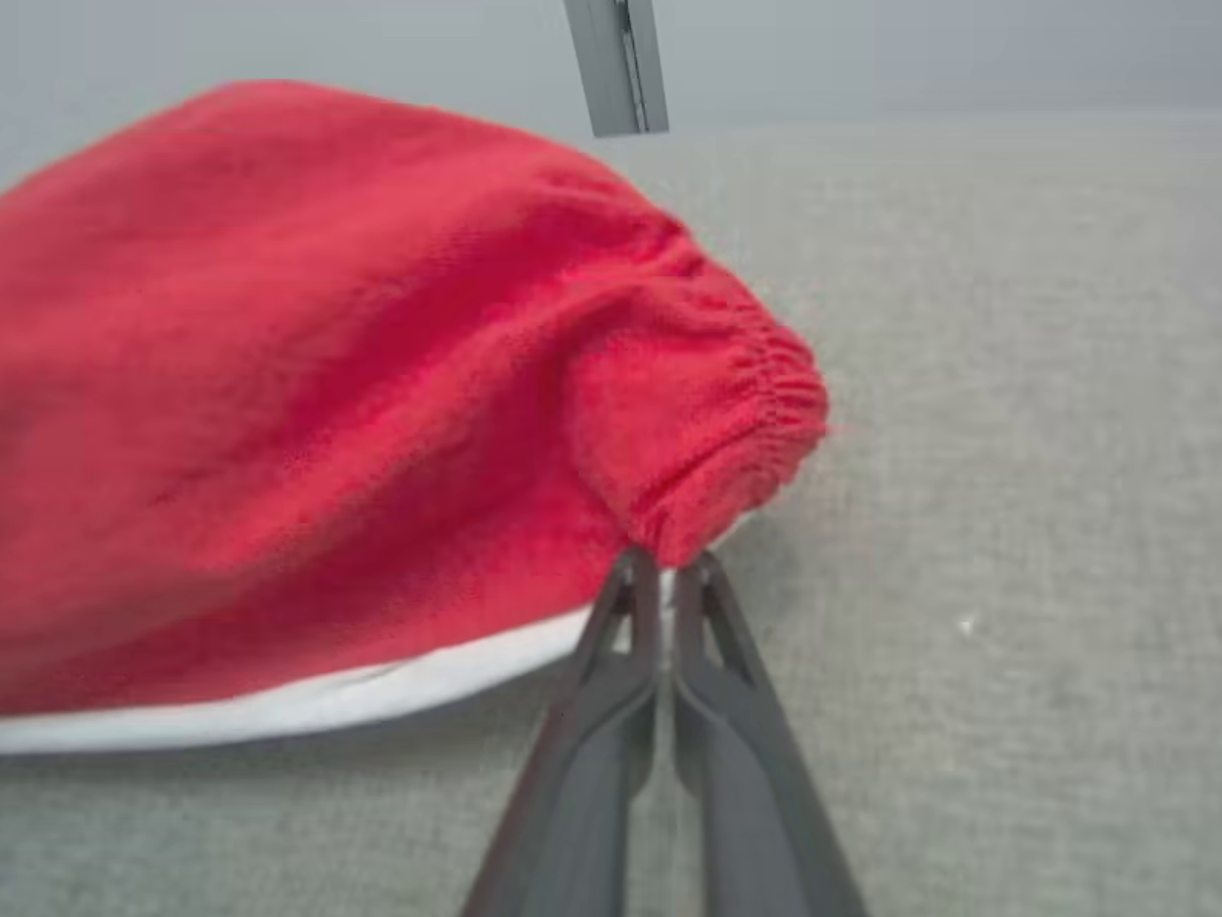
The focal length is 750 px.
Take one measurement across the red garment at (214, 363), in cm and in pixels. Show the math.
Physical size ≈ 9.8 cm
Edge pixels: (159, 116), (286, 680)
Apparent size = √((286 - 159)² + (680 - 116)²) = 578 px
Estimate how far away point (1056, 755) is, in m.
0.11
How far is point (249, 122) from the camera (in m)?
0.12
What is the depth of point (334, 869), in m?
0.12
